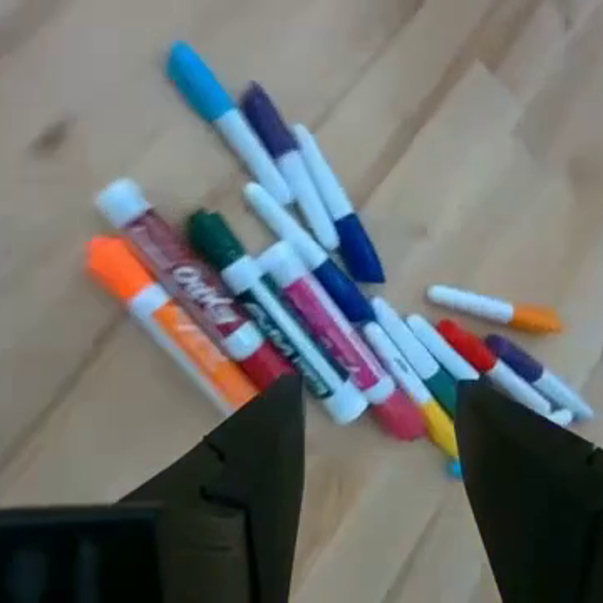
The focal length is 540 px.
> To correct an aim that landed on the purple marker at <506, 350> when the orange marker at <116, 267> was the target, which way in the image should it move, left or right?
left
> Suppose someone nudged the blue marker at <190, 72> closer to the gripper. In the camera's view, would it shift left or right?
right
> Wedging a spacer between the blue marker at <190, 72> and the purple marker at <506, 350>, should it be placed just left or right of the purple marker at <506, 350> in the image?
left
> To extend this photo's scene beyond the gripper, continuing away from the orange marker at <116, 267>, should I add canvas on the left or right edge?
right
